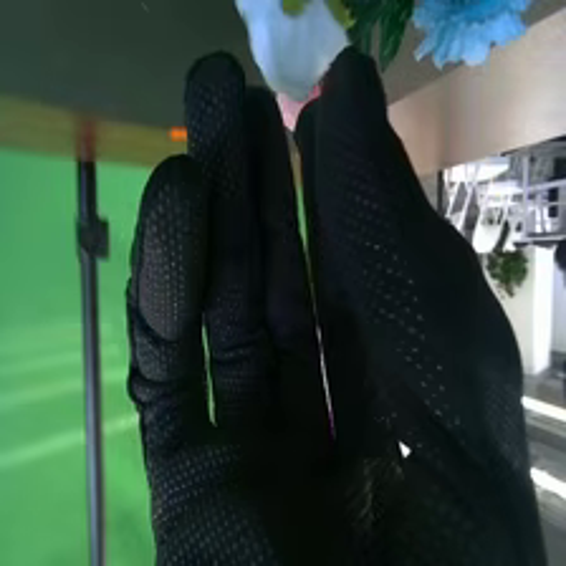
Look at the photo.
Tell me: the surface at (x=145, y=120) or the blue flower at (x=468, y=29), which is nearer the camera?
the blue flower at (x=468, y=29)

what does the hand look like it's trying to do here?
It seems to be reaching for or handling the flowers.

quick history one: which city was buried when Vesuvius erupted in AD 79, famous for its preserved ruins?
Pompeii

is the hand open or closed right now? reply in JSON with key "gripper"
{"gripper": "open"}

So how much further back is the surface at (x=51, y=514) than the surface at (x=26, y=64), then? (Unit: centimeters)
76.1 cm

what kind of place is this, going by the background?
It's an indoor space with a bright green backdrop on one side.

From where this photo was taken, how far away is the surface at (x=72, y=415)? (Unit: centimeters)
99.7 cm

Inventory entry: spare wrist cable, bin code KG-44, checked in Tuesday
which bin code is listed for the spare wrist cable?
The bin code listed is KG-44.

